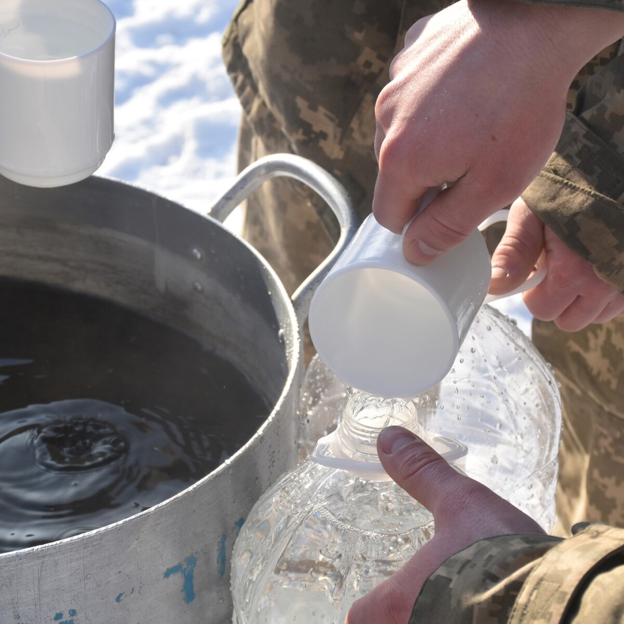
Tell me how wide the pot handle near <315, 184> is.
7.0 cm.

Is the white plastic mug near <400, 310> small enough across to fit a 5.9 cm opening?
No.

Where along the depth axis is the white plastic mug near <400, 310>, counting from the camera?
62.6 cm.

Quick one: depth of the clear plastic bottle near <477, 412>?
85.4 cm.

